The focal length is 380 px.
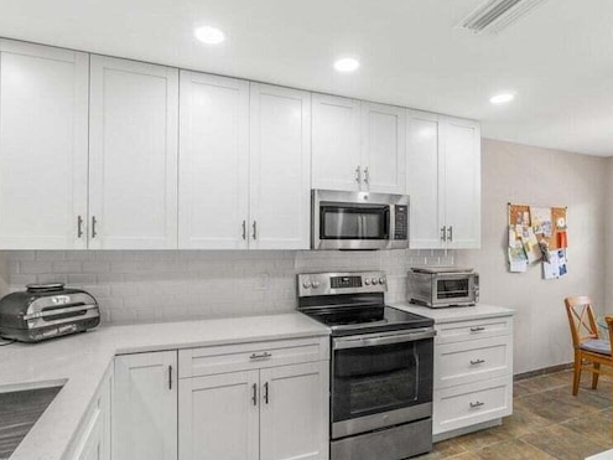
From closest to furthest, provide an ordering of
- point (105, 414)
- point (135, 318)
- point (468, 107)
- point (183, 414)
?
1. point (105, 414)
2. point (183, 414)
3. point (135, 318)
4. point (468, 107)

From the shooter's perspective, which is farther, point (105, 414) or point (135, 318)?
point (135, 318)

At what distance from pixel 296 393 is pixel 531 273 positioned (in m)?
3.14

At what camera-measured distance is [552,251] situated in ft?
13.8

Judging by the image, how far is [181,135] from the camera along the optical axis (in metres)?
2.36

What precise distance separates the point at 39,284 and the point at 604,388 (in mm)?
4989

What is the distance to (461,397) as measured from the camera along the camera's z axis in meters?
2.79

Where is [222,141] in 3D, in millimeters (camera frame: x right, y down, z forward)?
(-535, -557, 2451)

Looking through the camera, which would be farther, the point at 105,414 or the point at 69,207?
the point at 69,207

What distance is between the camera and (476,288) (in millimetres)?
3149

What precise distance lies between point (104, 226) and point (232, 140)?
91 cm

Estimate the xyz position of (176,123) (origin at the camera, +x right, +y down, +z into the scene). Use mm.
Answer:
(-790, -645, 2349)

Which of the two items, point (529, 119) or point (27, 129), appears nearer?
point (27, 129)

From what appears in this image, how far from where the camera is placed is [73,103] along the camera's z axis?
2.14 meters

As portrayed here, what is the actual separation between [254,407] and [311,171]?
1.55 m

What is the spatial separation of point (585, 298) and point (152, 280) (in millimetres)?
4147

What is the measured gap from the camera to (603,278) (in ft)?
15.2

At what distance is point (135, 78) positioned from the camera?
2.28 metres

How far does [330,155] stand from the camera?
274 centimetres

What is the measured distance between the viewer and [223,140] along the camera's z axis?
8.05 ft

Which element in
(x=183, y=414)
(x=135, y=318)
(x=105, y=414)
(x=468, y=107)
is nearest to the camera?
(x=105, y=414)

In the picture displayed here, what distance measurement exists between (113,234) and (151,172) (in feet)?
1.38

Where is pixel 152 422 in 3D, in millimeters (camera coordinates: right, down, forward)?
(-805, 1008, 1984)
